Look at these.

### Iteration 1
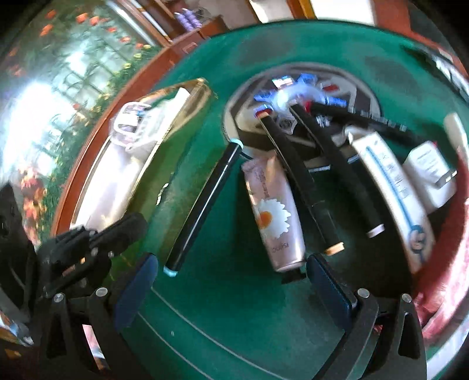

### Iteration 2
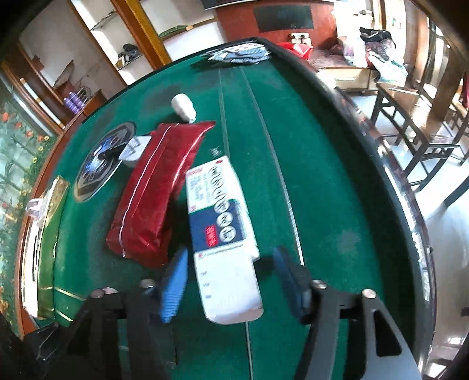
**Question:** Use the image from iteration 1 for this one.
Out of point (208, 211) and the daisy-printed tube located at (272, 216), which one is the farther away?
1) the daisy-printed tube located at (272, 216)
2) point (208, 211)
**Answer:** 2

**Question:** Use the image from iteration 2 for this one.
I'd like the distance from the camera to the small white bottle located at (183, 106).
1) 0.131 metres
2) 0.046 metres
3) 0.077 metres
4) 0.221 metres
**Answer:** 4

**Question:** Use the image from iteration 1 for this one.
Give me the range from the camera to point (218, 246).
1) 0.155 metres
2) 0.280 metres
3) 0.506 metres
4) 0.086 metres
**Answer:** 1

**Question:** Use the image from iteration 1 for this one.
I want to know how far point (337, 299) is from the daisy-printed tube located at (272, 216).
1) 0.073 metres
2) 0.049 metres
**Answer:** 1

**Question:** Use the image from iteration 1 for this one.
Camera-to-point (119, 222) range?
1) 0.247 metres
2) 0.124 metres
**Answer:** 2

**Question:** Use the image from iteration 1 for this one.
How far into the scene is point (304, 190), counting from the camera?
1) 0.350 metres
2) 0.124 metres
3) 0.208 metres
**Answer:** 2

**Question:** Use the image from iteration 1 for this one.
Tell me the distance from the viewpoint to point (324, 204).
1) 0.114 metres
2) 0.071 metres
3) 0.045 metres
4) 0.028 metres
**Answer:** 1

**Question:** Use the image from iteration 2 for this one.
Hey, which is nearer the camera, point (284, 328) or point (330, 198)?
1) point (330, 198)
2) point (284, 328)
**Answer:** 2

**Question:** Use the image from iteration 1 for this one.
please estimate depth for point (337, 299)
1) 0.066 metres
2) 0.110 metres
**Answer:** 1

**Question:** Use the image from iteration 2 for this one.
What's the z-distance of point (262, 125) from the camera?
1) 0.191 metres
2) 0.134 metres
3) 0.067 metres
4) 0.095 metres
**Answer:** 1

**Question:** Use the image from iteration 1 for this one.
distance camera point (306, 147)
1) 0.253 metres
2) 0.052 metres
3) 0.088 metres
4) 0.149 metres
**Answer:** 4

